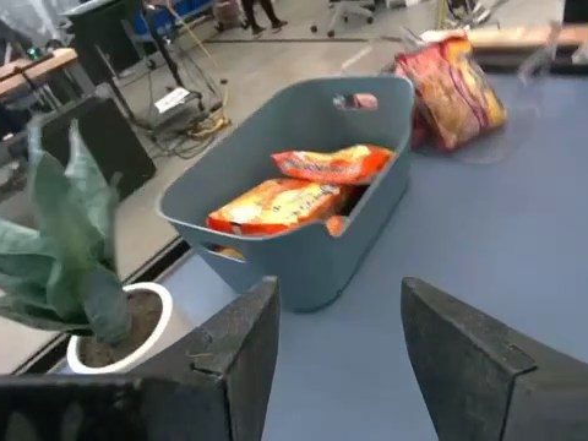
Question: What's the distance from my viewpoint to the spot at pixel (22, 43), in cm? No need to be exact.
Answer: 275 cm.

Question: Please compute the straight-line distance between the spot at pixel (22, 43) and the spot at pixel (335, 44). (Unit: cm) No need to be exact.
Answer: 235 cm.

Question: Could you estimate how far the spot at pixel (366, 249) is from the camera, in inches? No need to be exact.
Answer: 16 in.

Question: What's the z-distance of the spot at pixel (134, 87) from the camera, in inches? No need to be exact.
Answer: 156 in.

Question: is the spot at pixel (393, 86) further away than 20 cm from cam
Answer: Yes.

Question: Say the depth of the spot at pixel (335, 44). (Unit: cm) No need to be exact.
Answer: 345 cm.

